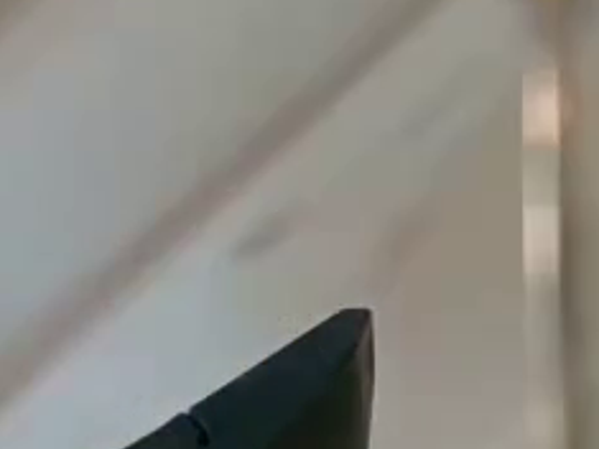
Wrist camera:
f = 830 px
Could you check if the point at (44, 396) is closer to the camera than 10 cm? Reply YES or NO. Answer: NO
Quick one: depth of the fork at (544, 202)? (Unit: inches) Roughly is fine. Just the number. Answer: 7
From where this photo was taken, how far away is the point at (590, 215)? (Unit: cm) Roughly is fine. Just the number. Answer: 19
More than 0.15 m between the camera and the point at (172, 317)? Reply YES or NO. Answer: YES
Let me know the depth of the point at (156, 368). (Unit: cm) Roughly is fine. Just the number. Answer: 21
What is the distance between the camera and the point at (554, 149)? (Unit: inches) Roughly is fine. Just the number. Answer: 7
